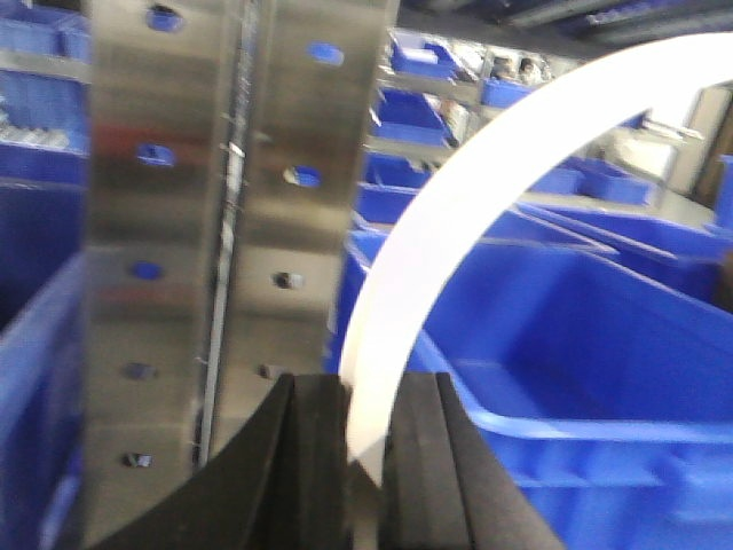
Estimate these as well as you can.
[request] Estimate depth: the PVC pipe at column 448, row 219.
Options: 4 inches | 17 inches | 10 inches | 7 inches
[reply] 4 inches
[request] Of the spot at column 403, row 362 and the spot at column 558, row 292, is the latter farther from the camera?
Options: Yes | No
[reply] Yes
[request] please estimate depth for the spot at column 152, row 273
Options: 9 inches | 16 inches | 28 inches | 50 inches
[reply] 9 inches
[request] Which one is more in the foreground, the spot at column 138, row 345 or the spot at column 460, row 470?
Options: the spot at column 460, row 470 | the spot at column 138, row 345
[reply] the spot at column 460, row 470
[request] Say how far the PVC pipe at column 448, row 219 is from the spot at column 403, row 362.
Options: 1 inch | 2 inches
[reply] 1 inch
[request] Looking at this photo, what's the depth of the spot at column 369, row 348?
Options: 4 inches | 8 inches | 6 inches | 12 inches
[reply] 4 inches
